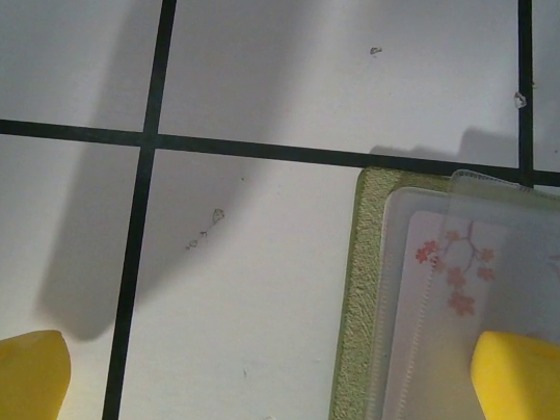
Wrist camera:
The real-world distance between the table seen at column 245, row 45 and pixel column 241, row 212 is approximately 46 mm.
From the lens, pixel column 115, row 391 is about 97 mm away.
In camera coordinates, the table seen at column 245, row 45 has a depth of 111 mm.
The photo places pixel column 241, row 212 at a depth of 105 mm.
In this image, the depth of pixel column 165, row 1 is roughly 112 mm.
